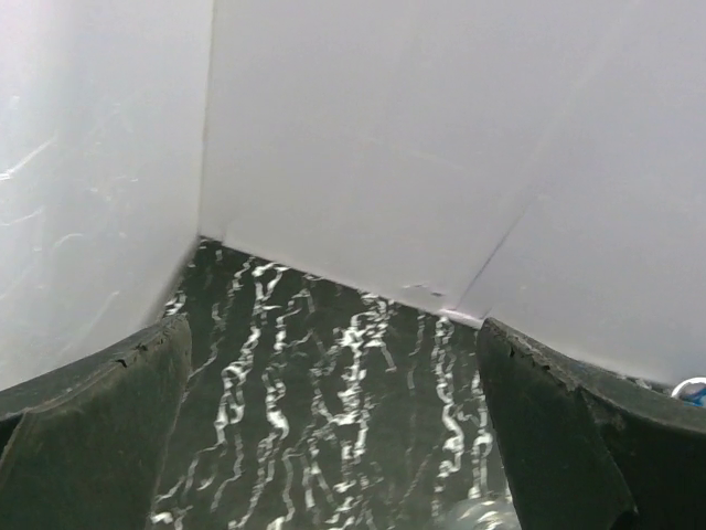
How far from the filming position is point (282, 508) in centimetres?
48.1

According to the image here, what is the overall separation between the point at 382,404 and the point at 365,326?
11.8 cm

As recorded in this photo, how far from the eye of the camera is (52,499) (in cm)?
7.6

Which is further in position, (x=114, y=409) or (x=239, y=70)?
(x=239, y=70)

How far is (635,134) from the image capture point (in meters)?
0.52

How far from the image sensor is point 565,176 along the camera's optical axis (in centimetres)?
56.4

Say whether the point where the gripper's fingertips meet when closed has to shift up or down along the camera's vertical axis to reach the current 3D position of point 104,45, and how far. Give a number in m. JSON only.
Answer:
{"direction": "up", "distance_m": 0.168}

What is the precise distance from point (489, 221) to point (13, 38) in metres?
0.52

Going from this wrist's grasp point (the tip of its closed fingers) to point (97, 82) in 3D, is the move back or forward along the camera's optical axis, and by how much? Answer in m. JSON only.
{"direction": "forward", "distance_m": 0.174}

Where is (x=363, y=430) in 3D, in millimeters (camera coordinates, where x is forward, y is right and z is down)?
(564, 12, 196)

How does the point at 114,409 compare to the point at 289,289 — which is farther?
the point at 289,289

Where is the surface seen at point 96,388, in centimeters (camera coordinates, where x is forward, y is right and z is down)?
(8.9, -4.9, 2.4)

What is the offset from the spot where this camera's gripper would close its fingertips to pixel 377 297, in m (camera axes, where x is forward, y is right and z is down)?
(0.562, 0.043, 0.029)

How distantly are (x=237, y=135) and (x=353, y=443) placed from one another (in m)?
0.39

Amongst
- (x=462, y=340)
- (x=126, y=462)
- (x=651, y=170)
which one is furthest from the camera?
(x=462, y=340)

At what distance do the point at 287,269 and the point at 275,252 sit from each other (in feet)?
0.10

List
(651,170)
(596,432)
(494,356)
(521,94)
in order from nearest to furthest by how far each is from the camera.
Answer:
(596,432) < (494,356) < (521,94) < (651,170)

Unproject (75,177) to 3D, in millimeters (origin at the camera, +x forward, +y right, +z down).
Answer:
(334, -199, -63)

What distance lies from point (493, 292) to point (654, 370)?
0.31m

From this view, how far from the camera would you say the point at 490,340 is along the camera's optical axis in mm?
136

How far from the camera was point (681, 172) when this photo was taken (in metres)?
0.54

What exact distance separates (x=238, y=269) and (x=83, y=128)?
0.36 metres

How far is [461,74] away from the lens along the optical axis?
50.1cm

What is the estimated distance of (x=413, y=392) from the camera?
2.030 ft

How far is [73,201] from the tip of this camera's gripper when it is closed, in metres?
0.28

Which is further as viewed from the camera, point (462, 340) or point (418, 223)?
point (462, 340)

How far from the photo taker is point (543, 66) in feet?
1.59
